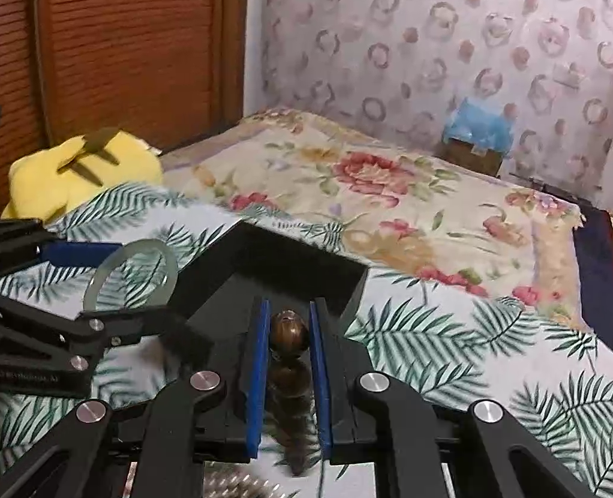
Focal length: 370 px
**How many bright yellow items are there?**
just one

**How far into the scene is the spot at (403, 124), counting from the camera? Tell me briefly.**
2.003 m.

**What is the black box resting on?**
It is resting on white fabric with a green leaf pattern.

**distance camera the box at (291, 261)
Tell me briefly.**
Maybe 0.331 m.

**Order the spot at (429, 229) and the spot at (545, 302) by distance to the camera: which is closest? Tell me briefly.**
The spot at (545, 302), I think.

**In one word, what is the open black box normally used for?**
storage

